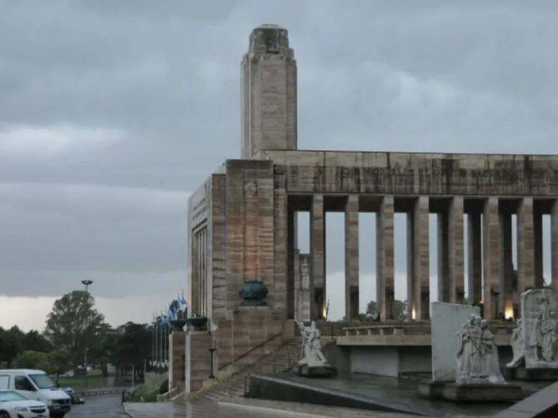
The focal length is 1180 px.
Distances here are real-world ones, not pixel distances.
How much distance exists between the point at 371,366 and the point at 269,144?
105 feet

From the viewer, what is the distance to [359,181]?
206ft

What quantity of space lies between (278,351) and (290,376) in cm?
1388

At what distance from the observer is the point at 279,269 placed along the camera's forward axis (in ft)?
203

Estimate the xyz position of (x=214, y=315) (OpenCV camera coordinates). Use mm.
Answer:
(-3387, 5559, 61686)

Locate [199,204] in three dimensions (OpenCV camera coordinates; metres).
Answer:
(-4.73, -0.25, 69.85)

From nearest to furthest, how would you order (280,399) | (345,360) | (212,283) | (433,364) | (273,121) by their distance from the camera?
(433,364)
(280,399)
(345,360)
(212,283)
(273,121)

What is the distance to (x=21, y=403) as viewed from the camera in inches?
1330

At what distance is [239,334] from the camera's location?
5583 cm

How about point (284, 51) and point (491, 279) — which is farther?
point (284, 51)

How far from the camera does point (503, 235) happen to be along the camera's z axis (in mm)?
68959

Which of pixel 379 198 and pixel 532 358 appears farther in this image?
pixel 379 198

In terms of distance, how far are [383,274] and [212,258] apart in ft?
30.3

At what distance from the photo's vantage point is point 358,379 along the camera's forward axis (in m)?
39.9

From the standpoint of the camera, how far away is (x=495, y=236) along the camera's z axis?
63.2m

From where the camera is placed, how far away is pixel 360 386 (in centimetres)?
3517

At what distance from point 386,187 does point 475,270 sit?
946 cm

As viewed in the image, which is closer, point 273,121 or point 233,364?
point 233,364

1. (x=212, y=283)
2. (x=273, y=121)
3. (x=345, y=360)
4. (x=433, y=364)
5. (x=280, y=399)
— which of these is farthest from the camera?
(x=273, y=121)

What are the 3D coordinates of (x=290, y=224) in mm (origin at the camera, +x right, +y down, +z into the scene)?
(705, 920, 70559)

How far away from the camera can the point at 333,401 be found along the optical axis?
31.6 metres

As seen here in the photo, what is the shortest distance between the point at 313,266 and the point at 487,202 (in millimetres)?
10139

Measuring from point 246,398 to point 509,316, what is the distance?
27921 millimetres
